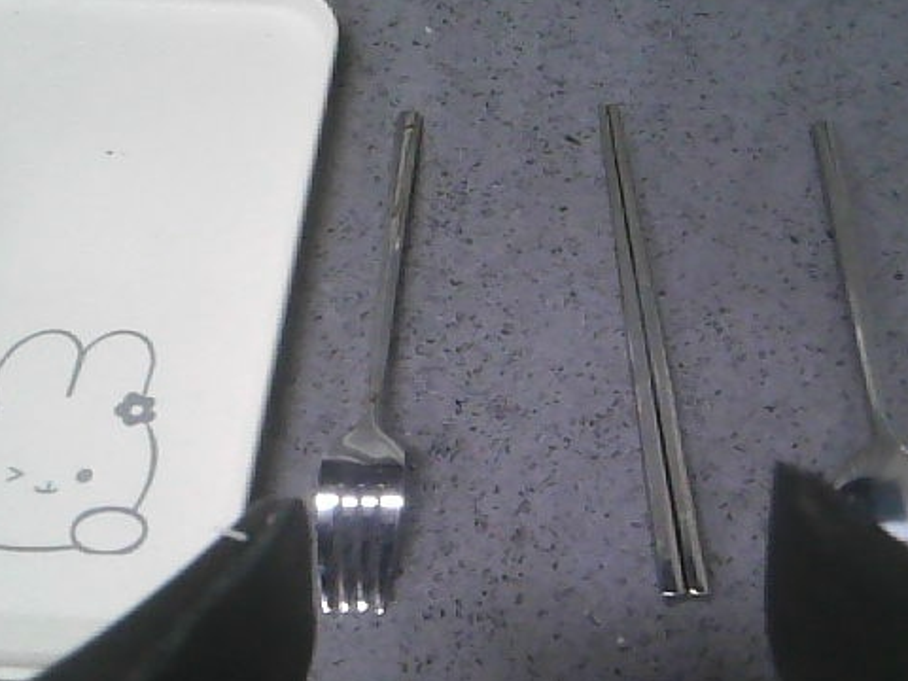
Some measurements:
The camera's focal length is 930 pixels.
> Which direction, right or left, in the image should the spoon located at (884,481) be carried to place it onto the fork located at (364,475)?
Options: left | right
left
> Would shifting the gripper slightly rightward, as seen by the camera, bring it nearer to the spoon located at (884,481)?
Options: yes | no
yes
> Would pushing the fork located at (364,475) toward the gripper mean moving it leftward in the camera's view?
Options: yes | no
no
> Tapping the white plate located at (123,116) on its right edge sends it which way, toward the centre or away from the centre of the image?
Options: toward the centre | away from the centre
away from the centre
> Would the part of the white plate located at (123,116) survive a crop that discards the right half of the image?
Options: yes | no
yes
